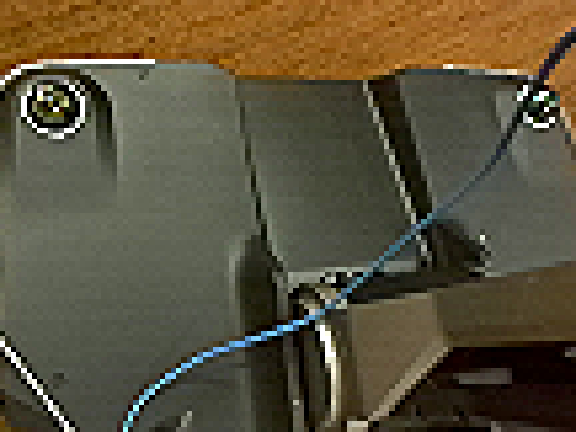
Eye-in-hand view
* **the spot at x=536, y=232 camera depth (metres):** 0.56
* **depth reading for the spot at x=248, y=285 (metres):** 0.42
* **extra depth of the spot at x=205, y=13 over the spot at x=301, y=200 (metres):** 0.29
